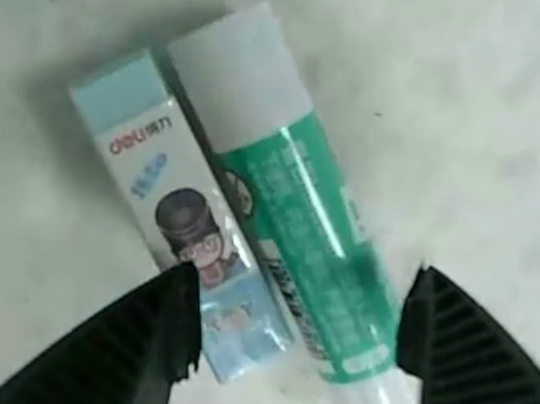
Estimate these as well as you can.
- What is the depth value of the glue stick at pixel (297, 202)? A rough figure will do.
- 146 millimeters
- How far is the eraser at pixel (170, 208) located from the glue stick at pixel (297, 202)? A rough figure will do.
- 26 millimeters
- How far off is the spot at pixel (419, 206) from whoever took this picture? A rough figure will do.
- 167 millimeters
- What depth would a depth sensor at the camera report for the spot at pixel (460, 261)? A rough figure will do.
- 170 millimeters
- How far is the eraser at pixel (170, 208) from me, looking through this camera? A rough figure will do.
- 144 millimeters
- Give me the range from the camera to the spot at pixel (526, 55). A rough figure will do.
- 162 millimeters
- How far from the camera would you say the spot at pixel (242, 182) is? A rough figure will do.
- 148 millimeters
